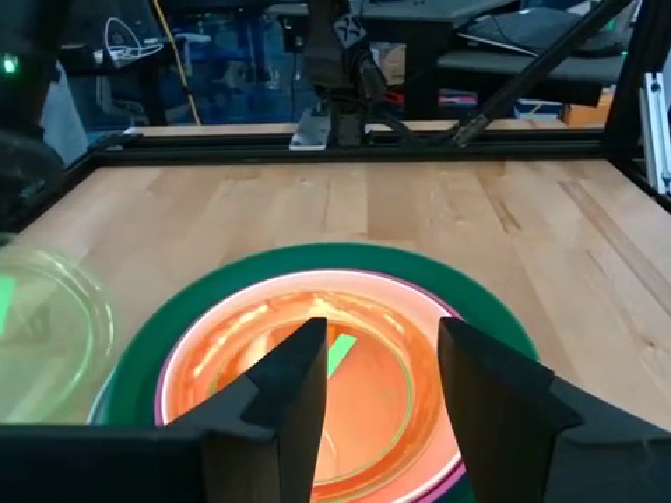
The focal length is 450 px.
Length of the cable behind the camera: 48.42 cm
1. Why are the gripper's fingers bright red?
The gripper's fingers are actually black, not red.
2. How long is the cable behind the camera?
48.42 cm
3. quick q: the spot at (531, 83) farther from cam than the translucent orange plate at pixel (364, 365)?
yes
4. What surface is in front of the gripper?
A light wooden tabletop
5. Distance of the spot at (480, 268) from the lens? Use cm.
approximately 39.2 centimeters
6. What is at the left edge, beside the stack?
A clear, yellowish-green plate
